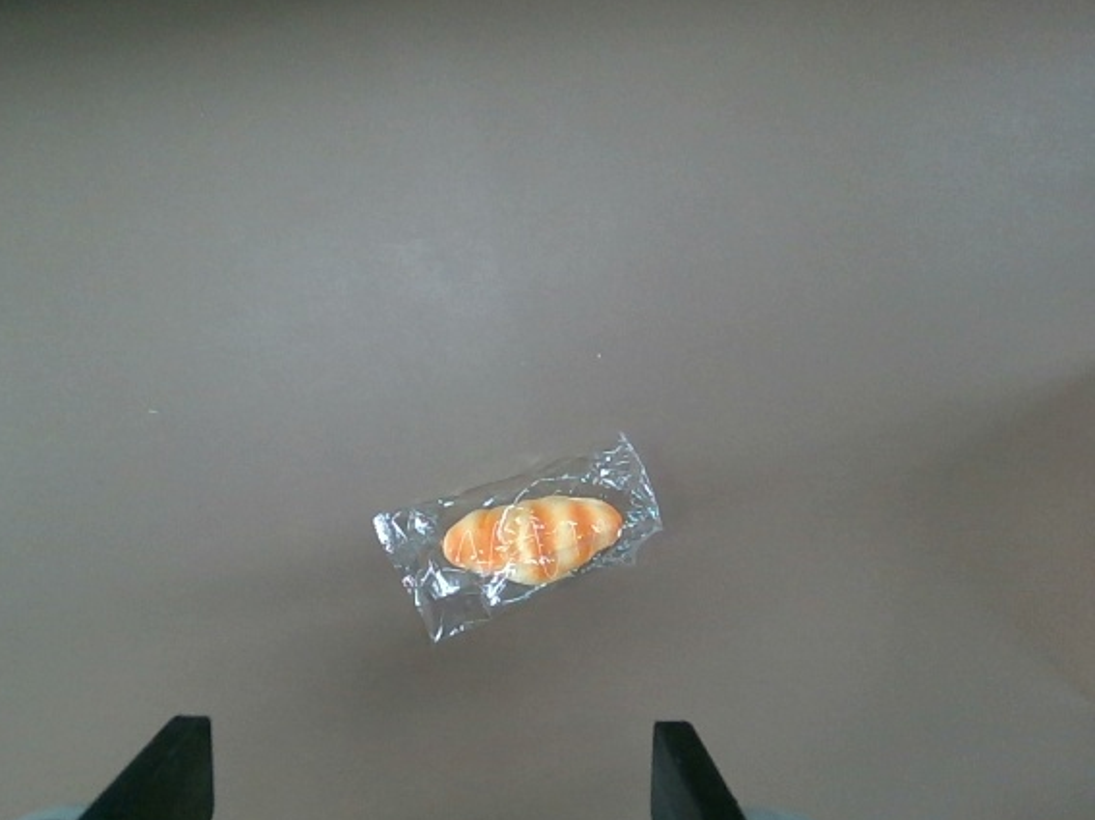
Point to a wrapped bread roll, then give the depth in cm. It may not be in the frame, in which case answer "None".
526,537, 55 cm

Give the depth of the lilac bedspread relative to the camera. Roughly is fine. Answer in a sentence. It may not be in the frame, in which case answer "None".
None

